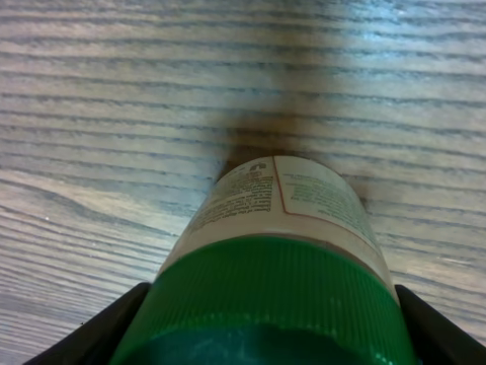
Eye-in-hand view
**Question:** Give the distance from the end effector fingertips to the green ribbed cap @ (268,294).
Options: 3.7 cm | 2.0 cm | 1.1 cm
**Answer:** 3.7 cm

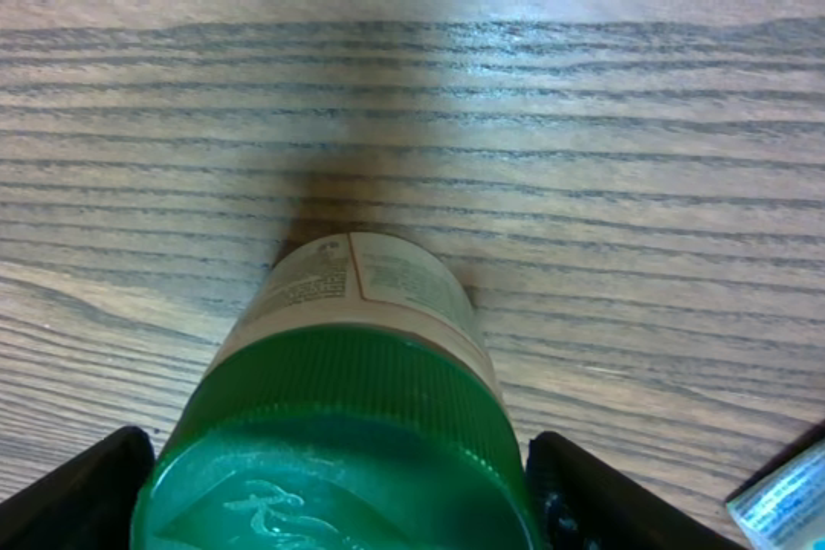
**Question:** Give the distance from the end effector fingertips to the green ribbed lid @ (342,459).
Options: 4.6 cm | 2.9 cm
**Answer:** 2.9 cm

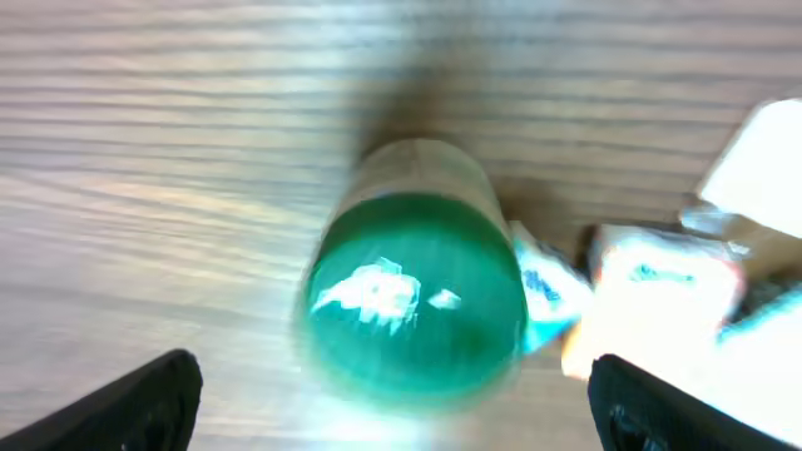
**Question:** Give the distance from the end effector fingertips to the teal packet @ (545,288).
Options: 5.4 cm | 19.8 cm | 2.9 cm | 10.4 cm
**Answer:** 10.4 cm

